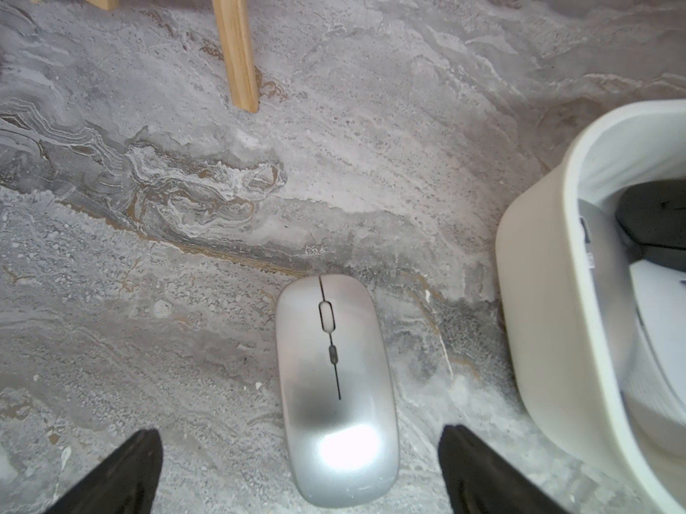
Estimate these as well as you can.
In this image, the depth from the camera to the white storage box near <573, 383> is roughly 118mm.
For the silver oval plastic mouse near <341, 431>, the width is 54mm.
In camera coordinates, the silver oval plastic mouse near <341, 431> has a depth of 139mm.
